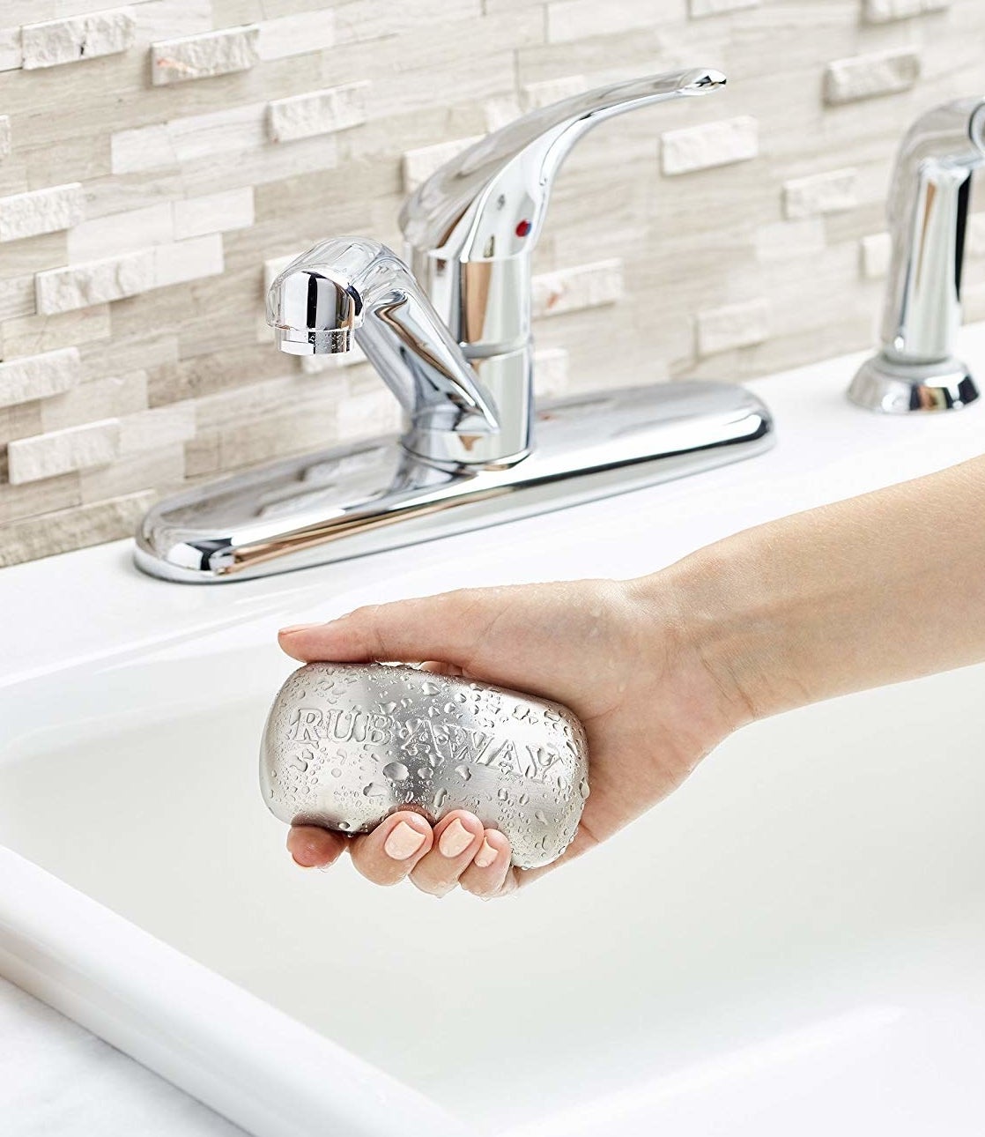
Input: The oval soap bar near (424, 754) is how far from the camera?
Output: 723 mm from the camera.
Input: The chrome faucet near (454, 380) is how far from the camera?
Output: 856 mm from the camera.
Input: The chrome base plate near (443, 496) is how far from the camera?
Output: 878 mm from the camera.
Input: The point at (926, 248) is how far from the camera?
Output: 962 mm from the camera.
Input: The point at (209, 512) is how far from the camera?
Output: 864 mm from the camera.
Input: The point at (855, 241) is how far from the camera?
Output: 1050 mm from the camera.
